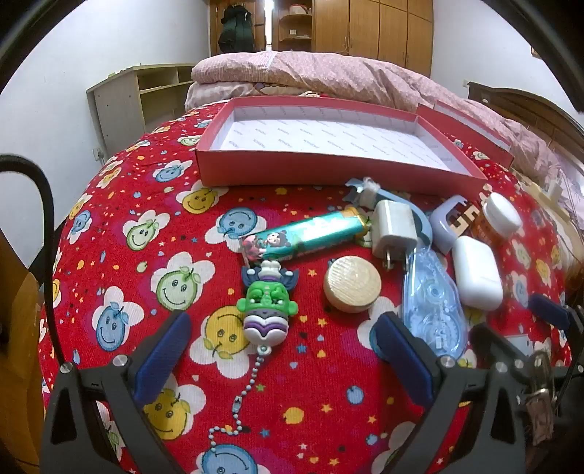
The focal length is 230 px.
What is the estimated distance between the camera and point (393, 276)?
0.124 m

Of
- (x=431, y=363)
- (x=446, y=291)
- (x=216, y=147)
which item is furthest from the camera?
(x=216, y=147)

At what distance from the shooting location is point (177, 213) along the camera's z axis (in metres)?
0.153

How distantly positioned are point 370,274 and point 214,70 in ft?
2.854

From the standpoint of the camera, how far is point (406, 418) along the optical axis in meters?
0.073

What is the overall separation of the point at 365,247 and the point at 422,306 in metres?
0.053

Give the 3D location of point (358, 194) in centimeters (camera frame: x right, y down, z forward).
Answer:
(5.4, -3.9, 15.1)

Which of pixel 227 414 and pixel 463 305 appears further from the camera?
pixel 463 305

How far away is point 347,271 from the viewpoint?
115 millimetres

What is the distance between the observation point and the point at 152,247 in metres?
0.134

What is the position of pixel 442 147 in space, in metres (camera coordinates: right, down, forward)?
(0.211, -0.134, 0.217)

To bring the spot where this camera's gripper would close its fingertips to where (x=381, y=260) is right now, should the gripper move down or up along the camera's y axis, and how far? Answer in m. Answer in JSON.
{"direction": "up", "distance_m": 0.028}

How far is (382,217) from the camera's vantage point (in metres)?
0.123

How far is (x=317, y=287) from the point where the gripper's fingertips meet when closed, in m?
0.025

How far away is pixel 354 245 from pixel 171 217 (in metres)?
0.131

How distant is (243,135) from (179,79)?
1847 mm

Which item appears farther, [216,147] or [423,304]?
[216,147]

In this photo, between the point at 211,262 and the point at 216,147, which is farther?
the point at 216,147

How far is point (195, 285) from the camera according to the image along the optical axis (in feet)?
0.395

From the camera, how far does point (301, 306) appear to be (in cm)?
11.4

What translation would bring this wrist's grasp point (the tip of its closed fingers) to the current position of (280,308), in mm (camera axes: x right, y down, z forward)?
(-1, -8, -32)

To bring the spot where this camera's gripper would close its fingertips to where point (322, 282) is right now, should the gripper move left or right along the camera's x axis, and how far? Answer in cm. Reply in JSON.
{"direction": "right", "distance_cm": 2.2}

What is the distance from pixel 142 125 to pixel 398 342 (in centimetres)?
141.6

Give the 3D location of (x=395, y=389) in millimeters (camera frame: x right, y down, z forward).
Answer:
(55, 69, 84)

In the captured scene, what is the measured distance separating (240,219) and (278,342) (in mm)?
88

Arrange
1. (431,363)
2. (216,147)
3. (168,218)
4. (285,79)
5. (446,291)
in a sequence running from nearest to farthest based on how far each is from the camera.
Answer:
(431,363), (446,291), (168,218), (216,147), (285,79)

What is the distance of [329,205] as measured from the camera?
15.9cm
